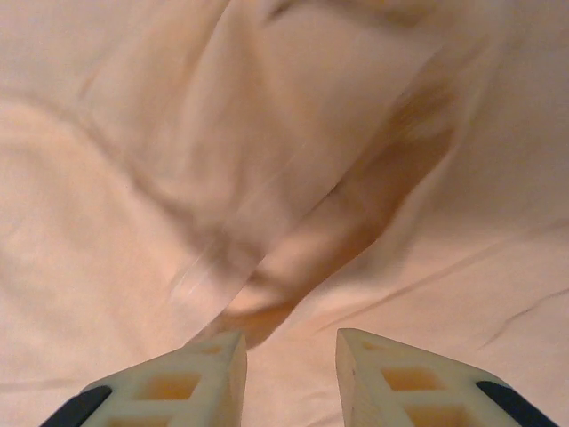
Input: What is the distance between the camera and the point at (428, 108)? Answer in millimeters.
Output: 144 mm.
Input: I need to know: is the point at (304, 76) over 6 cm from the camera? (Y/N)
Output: Y.
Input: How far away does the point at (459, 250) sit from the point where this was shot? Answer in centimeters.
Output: 15 cm.
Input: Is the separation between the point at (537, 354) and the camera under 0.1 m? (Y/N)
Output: N.
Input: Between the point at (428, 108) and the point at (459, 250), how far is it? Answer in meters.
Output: 0.06 m.
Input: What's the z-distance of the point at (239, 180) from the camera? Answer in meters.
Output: 0.16 m.
